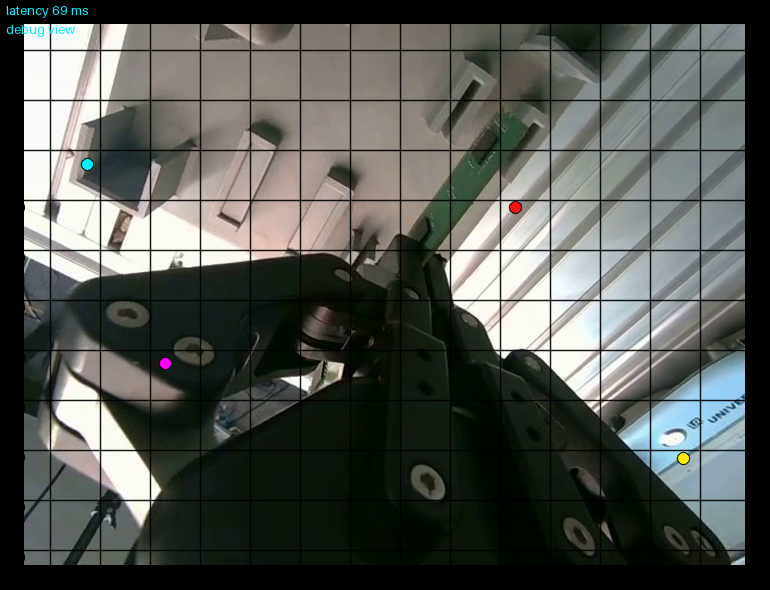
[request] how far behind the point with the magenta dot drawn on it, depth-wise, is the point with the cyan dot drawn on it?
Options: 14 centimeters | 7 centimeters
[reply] 14 centimeters
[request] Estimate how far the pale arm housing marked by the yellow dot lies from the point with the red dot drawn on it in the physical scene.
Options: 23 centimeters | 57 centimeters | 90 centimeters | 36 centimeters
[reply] 23 centimeters
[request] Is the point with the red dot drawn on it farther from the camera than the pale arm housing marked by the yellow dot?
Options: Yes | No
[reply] No
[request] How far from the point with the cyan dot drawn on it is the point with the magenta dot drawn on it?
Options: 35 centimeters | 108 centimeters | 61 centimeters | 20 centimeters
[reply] 20 centimeters
